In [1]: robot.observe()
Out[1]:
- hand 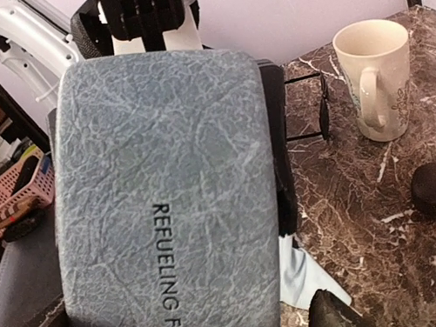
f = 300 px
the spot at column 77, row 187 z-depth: 0.08 m.
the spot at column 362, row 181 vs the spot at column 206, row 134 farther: The spot at column 362, row 181.
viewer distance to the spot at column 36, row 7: 0.25 m.
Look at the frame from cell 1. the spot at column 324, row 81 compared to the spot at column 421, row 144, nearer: The spot at column 421, row 144.
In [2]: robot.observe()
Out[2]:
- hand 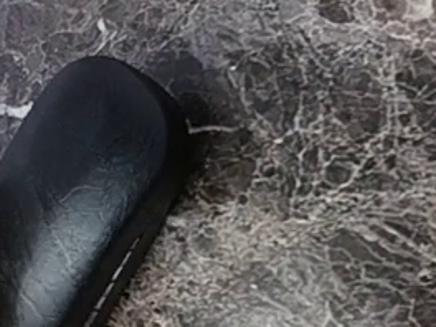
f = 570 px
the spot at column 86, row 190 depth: 0.18 m.
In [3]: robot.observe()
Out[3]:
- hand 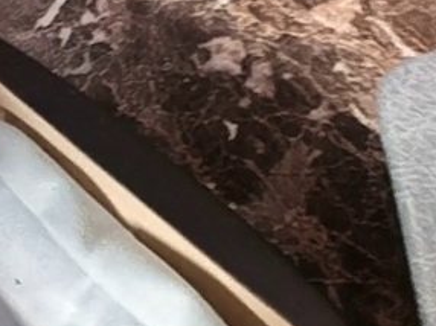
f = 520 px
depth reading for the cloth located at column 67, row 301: 0.14 m.
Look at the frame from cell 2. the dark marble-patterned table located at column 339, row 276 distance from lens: 0.16 m.
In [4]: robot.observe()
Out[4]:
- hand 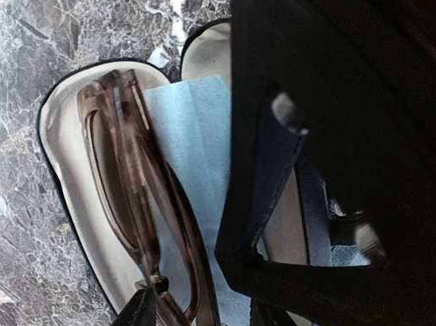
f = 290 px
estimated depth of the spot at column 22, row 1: 0.09 m.
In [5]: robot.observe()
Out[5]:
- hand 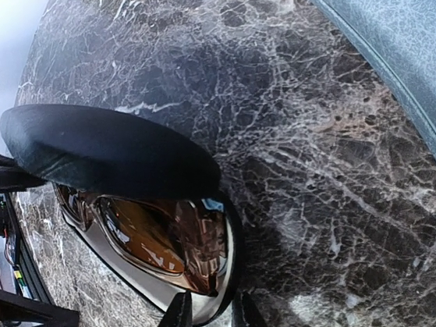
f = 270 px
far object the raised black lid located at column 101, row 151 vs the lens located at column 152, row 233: The lens.
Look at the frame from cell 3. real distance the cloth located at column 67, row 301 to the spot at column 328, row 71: 0.10 m.
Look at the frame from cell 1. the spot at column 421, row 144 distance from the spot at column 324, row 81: 0.20 m.
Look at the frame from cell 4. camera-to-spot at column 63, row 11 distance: 0.10 m.
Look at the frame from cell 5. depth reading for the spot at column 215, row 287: 0.09 m.
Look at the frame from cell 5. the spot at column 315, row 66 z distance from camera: 0.09 m.
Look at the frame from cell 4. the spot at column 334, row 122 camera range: 0.03 m.
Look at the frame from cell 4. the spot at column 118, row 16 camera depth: 0.11 m.
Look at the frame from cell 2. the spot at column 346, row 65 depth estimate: 0.17 m.
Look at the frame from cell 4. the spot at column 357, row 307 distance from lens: 0.04 m.
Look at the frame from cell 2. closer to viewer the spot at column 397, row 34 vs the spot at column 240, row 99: The spot at column 397, row 34.
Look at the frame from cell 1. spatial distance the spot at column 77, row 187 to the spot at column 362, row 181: 0.34 m.
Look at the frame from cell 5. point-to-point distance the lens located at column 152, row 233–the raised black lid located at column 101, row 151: 0.05 m.
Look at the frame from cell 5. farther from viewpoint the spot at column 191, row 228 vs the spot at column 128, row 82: The spot at column 128, row 82.
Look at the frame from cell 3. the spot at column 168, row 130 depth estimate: 0.15 m.
